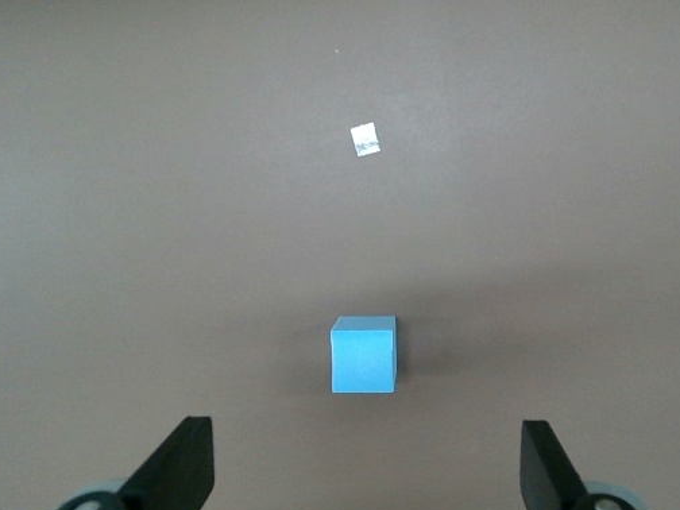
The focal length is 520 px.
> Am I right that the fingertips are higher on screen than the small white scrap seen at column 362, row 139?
No.
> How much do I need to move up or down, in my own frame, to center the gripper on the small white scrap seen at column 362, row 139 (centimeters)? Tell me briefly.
A correction of 12.4 cm up.
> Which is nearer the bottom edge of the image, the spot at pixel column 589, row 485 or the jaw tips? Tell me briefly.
The spot at pixel column 589, row 485 is nearer the bottom of the image than the jaw tips.
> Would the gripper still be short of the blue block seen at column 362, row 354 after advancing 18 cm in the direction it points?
yes
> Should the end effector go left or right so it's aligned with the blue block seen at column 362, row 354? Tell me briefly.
From what I can see, left.
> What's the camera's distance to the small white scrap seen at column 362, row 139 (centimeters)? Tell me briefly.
Depth: 53.8 cm.
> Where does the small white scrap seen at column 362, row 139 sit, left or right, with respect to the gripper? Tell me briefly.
Left!
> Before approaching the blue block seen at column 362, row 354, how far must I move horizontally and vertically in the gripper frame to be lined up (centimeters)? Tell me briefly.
Move the gripper 2.8 cm left and 8.2 cm down.
